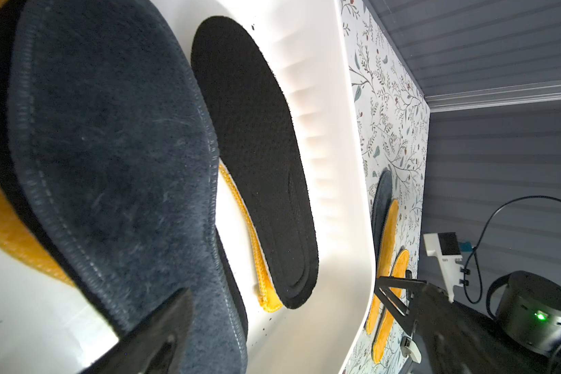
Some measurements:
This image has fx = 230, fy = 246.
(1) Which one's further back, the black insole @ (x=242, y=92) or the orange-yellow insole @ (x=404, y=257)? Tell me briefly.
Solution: The orange-yellow insole, by depth.
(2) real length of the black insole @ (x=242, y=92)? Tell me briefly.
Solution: I'd guess 23.4cm.
